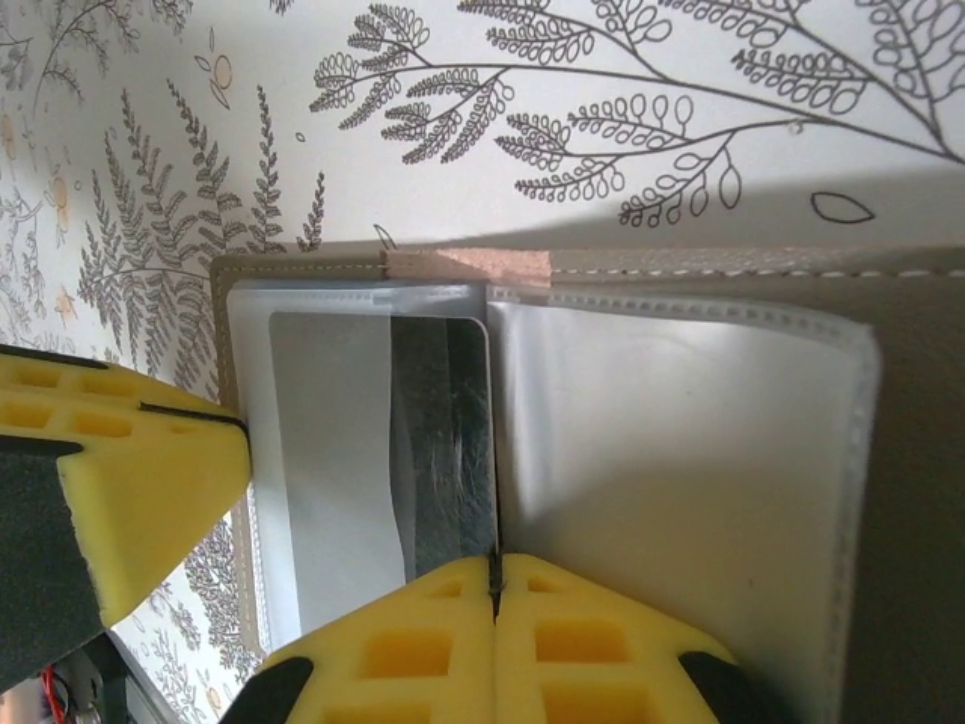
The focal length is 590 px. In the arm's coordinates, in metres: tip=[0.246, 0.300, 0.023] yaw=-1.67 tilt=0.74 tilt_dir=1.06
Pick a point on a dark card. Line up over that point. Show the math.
Dark card: pixel (445, 453)
Spot straight below the gripper: (522, 567)
Offset right in the picture ≈ -0.012 m
Offset up in the picture ≈ 0.019 m
Picture right, in the arm's axes = (cos(yaw), sin(yaw)) = (cos(-1.67), sin(-1.67)) = (-0.099, -0.995)
Picture up, in the arm's axes = (-sin(yaw), cos(yaw)) = (0.995, -0.099)
Move = offset right × picture right + offset up × picture up = -0.012 × (-0.099, -0.995) + 0.019 × (0.995, -0.099) = (0.020, 0.010) m
Goal = tip + move = (0.246, 0.300) + (0.020, 0.010) = (0.266, 0.310) m
Length of the move = √(0.020² + 0.010²) = 0.022 m
Lined up to begin with (within 0.02 m)? 0.022 ≥ 0.02, so no
